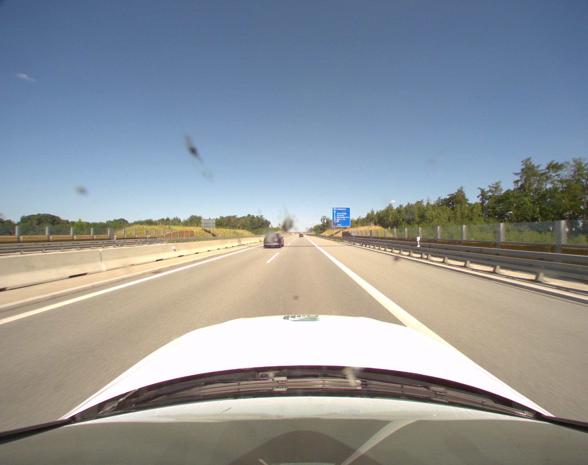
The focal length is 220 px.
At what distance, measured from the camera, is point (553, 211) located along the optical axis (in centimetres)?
6070

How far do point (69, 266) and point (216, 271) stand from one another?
4446mm

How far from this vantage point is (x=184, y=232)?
41517 millimetres

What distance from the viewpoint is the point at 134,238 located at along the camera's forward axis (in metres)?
29.1

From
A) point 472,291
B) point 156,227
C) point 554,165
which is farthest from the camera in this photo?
point 554,165

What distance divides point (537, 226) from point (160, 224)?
352ft

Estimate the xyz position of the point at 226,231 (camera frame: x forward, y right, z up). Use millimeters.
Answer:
(76833, -25186, -143)

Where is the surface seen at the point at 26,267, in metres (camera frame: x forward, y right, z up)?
(5.93, -7.33, -0.97)

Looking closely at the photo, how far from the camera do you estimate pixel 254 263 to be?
11.2 m

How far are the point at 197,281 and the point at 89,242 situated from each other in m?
22.6

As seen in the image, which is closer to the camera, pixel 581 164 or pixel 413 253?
pixel 413 253

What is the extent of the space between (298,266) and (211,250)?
33.6 ft

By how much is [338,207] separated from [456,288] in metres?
59.5

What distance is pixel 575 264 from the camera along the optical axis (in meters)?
5.17

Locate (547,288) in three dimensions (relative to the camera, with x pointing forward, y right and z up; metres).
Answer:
(5.38, 6.10, -1.38)

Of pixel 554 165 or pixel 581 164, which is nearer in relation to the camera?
pixel 581 164

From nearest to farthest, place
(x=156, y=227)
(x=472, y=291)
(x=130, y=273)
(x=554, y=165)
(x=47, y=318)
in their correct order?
1. (x=47, y=318)
2. (x=472, y=291)
3. (x=130, y=273)
4. (x=156, y=227)
5. (x=554, y=165)

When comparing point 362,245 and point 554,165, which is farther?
point 554,165

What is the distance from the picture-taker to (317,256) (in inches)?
559

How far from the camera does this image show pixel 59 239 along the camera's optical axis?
2003cm

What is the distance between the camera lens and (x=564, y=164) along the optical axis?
68921 millimetres

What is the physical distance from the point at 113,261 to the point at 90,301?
424 cm

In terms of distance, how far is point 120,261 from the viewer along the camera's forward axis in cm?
895
